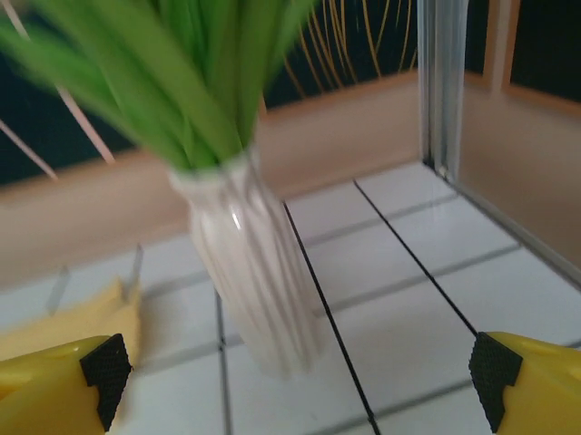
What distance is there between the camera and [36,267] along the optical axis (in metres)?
0.489

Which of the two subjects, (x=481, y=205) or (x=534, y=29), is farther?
(x=481, y=205)

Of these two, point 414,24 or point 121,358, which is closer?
point 121,358

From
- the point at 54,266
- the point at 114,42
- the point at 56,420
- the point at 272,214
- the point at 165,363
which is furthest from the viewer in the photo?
the point at 54,266

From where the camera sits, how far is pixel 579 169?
1.034 ft

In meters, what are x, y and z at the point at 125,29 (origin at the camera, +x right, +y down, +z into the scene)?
(-0.057, -0.066, 0.122)

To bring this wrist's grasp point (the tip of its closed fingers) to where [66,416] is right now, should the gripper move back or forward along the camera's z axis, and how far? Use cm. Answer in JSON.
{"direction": "back", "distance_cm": 2.2}

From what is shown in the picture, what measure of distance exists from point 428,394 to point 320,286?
0.136 metres

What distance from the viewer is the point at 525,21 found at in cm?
33.4

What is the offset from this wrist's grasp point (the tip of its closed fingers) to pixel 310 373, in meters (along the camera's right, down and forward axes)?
(0.013, 0.085, 0.186)

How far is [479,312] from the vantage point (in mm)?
290

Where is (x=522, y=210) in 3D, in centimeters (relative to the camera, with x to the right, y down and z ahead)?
(25.6, -1.2, 39.2)

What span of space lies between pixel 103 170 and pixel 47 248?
14.5cm

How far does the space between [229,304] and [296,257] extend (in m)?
0.053

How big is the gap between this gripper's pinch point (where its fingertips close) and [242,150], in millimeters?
116

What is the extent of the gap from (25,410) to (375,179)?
1.510 ft

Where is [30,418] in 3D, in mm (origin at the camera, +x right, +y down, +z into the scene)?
(-45, 34, 62)

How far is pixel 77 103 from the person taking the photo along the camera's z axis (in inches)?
15.97

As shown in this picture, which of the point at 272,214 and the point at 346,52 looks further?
the point at 346,52

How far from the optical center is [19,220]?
460 mm

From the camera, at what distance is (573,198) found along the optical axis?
1.070 ft

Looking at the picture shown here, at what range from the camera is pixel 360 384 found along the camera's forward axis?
0.264 metres

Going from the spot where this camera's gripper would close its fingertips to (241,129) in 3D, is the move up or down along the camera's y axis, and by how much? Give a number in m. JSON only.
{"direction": "up", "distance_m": 0.080}

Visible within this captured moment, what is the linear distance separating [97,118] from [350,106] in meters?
0.315

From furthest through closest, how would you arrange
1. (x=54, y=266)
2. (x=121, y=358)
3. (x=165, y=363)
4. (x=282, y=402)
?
(x=54, y=266), (x=165, y=363), (x=282, y=402), (x=121, y=358)

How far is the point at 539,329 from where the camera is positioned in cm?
26.7

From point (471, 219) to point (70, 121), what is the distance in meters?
0.466
